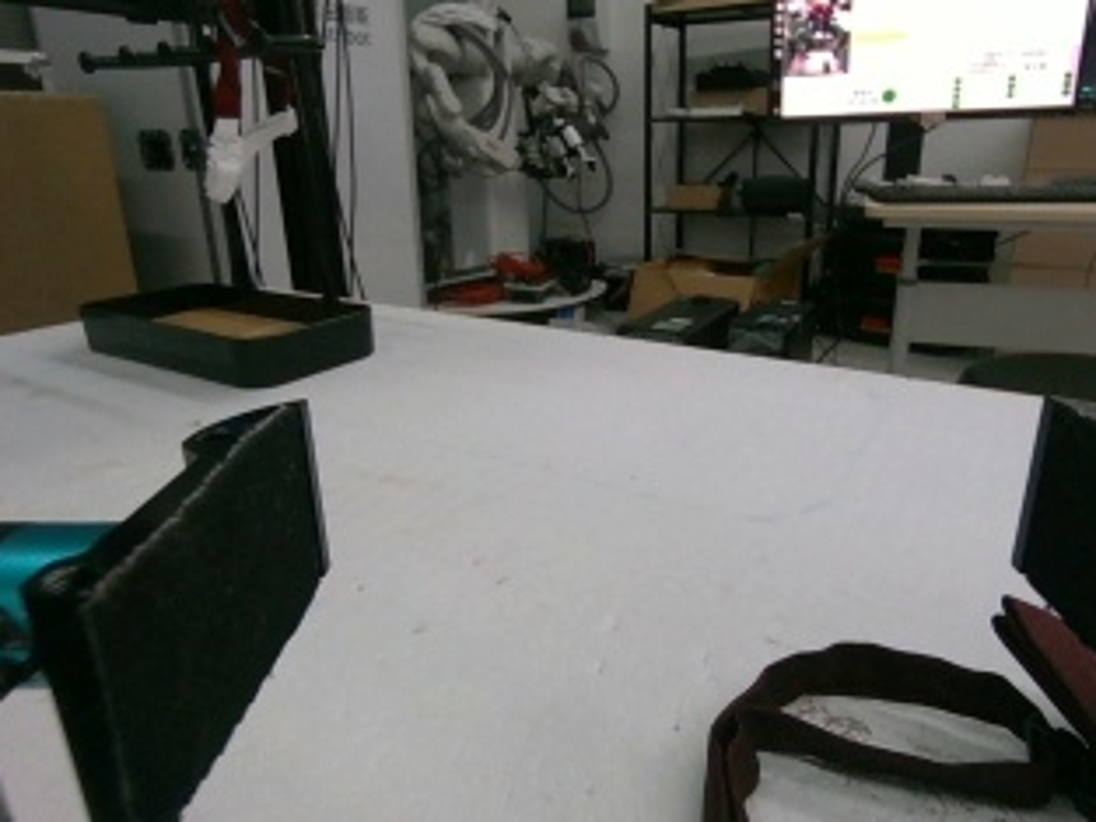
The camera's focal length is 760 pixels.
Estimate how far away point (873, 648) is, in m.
0.184
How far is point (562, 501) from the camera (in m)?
0.293
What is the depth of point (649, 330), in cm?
170.8
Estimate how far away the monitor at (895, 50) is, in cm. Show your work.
Real span: about 58.2 cm
Edge pixels: (775, 50), (1080, 50)
Span in the image = 1080 - 775 = 305 px
Distance = focal length * real span / span in the image = 760 * 58.2 / 305 = 145.0 cm
